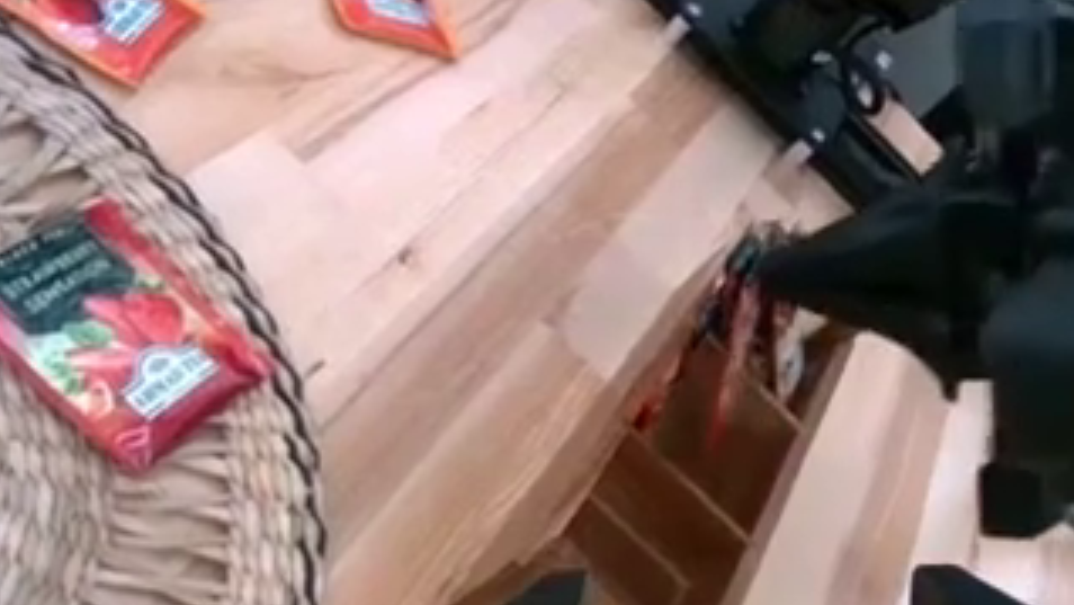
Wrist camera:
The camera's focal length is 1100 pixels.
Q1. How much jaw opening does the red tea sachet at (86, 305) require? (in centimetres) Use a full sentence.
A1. The width across the red tea sachet at (86, 305) works out to 7.3 centimetres.

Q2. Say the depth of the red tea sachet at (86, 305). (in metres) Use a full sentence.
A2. The camera sees the red tea sachet at (86, 305) at a depth of 0.328 metres.

